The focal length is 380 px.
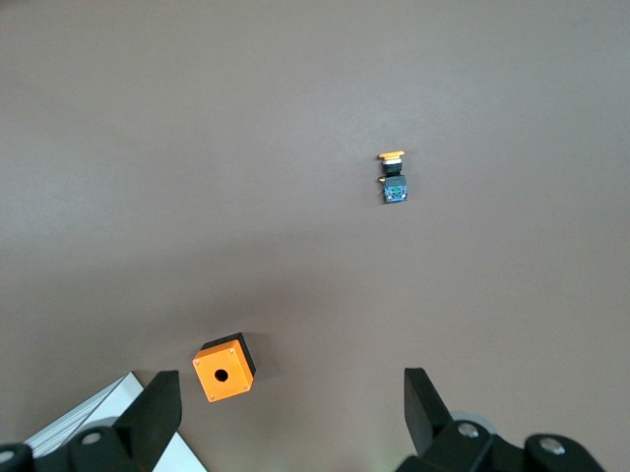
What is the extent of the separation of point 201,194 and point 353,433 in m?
0.497

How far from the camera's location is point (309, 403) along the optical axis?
673mm

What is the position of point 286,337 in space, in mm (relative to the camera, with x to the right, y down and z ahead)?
(-52, 172, 654)

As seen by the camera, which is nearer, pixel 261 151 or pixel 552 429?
pixel 261 151

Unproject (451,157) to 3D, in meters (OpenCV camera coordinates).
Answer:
(0.213, -0.127, 0.605)

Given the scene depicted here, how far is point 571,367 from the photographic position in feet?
2.159

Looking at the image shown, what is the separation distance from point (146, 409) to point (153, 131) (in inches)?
22.45

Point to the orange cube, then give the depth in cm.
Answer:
[223,367], 59.9 cm

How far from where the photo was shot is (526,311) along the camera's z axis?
644mm

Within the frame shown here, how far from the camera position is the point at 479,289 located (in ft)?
2.094

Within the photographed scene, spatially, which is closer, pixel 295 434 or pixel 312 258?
pixel 312 258

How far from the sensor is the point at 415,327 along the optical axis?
64.9 centimetres

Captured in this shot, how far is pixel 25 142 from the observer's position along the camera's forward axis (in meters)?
0.607

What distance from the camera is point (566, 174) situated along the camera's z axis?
60.8cm

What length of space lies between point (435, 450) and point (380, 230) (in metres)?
0.536

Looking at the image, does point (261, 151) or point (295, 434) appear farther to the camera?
point (295, 434)

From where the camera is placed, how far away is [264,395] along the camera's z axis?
26.41 inches

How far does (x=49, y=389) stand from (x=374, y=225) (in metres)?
0.641
